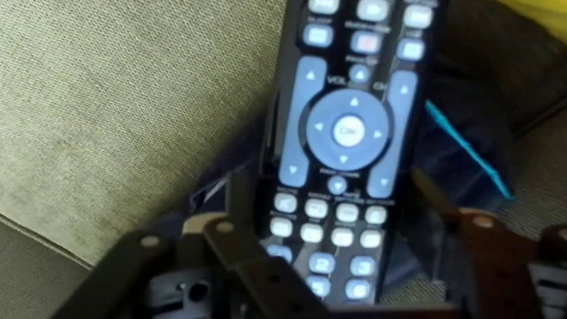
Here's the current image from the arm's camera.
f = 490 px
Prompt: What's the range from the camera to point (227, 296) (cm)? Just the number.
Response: 10.9

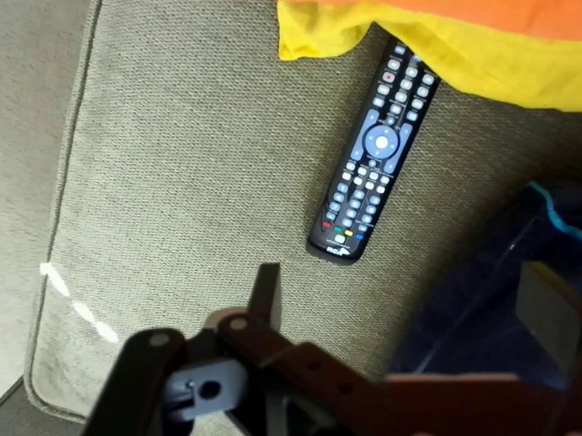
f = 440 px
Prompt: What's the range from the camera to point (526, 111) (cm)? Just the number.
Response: 34.3

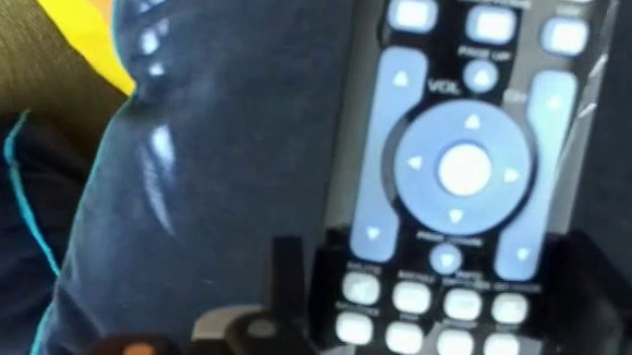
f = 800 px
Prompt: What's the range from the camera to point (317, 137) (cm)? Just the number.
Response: 27.6

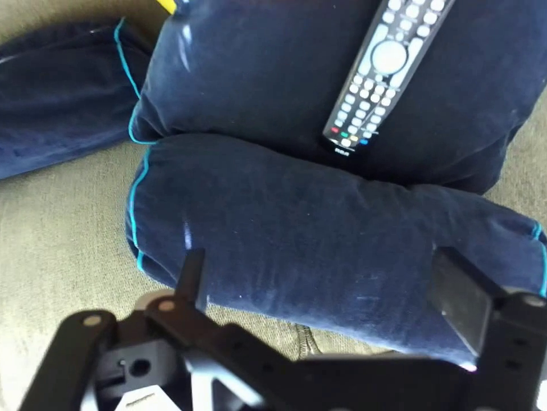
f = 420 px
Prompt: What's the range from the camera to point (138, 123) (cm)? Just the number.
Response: 46.3

